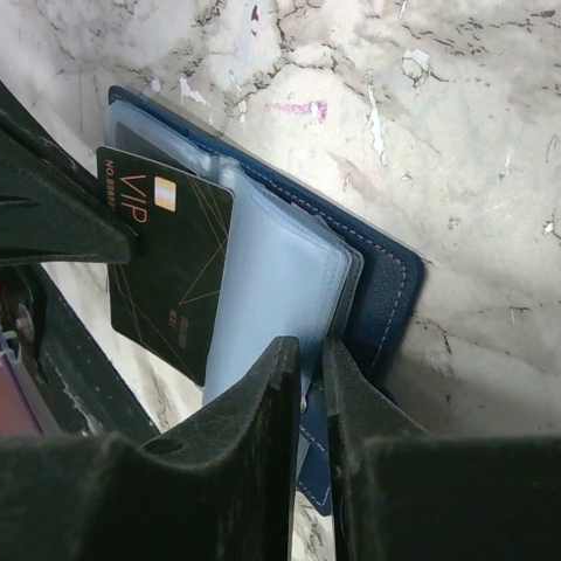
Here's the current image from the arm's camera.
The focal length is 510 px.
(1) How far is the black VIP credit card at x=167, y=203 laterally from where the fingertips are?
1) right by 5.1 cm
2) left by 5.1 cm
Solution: 2
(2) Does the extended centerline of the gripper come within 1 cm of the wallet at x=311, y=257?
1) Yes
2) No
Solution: 2
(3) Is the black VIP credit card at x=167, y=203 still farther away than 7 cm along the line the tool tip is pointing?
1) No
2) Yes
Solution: 1
